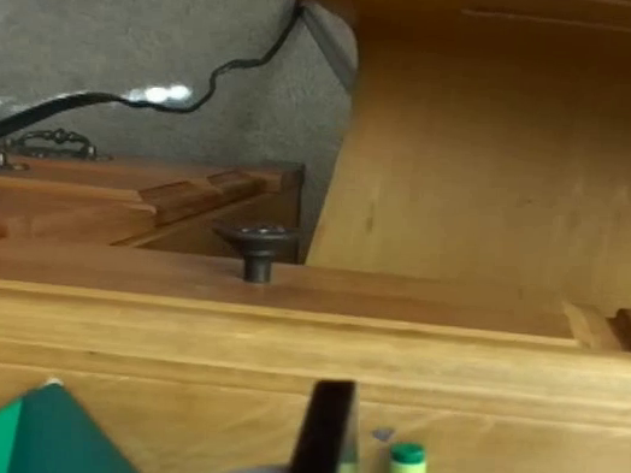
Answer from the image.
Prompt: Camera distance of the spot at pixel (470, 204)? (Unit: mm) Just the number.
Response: 569

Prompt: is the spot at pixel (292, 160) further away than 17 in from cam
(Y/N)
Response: Y

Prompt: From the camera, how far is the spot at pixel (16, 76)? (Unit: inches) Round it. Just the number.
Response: 41

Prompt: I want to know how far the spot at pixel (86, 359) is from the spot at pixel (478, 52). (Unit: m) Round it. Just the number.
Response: 0.35

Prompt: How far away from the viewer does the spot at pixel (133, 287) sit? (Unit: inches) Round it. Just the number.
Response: 11

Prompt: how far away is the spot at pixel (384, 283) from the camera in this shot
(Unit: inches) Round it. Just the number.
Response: 13

